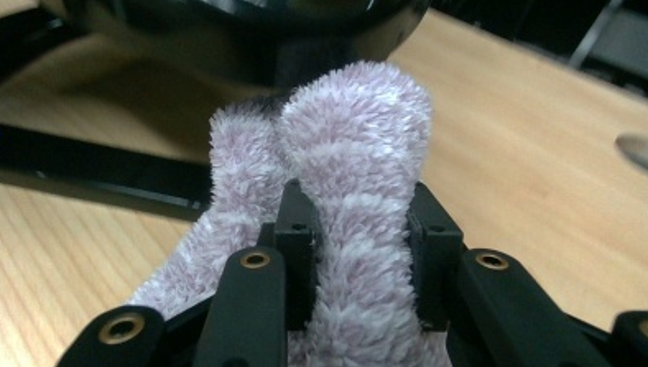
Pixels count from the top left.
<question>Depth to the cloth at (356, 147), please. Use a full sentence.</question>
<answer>Relative to the camera, the cloth at (356, 147) sits at a depth of 3.7 in.</answer>
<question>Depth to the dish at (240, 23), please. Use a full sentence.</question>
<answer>Relative to the camera, the dish at (240, 23) sits at a depth of 4.3 in.</answer>
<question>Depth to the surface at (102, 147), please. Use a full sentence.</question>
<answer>Relative to the camera, the surface at (102, 147) sits at a depth of 7.1 in.</answer>
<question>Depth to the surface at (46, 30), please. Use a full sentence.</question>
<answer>Relative to the camera, the surface at (46, 30) sits at a depth of 10.1 in.</answer>
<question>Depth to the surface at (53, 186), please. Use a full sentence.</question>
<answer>Relative to the camera, the surface at (53, 186) sits at a depth of 6.5 in.</answer>
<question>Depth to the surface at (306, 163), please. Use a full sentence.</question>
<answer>Relative to the camera, the surface at (306, 163) sits at a depth of 3.8 in.</answer>
